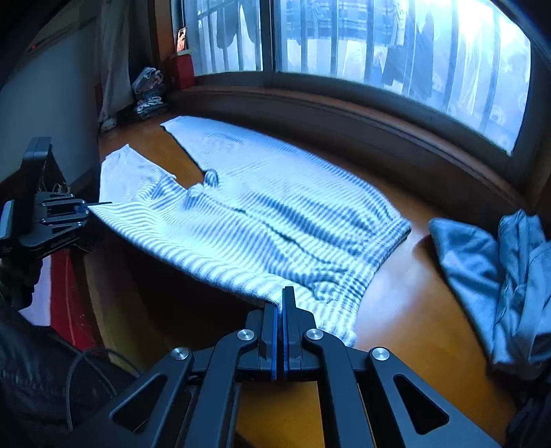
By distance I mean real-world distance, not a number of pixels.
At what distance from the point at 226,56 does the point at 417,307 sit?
956 mm

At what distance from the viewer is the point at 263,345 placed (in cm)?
7.2

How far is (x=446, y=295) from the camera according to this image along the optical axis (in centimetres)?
18.7

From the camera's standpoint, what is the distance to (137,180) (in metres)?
0.349

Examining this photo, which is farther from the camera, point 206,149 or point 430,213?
point 206,149

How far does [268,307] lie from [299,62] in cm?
63.0

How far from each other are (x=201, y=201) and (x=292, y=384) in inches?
9.52

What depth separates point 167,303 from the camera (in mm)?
187

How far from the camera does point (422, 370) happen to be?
137 mm

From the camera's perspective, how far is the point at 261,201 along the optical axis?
0.920 feet

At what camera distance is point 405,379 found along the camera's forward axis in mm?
47

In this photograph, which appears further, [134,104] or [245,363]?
[134,104]

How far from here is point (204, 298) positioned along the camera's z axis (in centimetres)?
19.2

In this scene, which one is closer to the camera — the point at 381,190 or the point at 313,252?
the point at 313,252

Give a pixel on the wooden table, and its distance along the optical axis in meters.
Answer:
[423,310], 0.179 meters

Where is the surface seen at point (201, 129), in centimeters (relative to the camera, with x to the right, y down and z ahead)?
(-21.2, -29.2, 52.3)

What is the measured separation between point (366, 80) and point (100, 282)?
642mm

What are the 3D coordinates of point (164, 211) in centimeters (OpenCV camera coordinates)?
(-16.0, -3.0, 27.2)
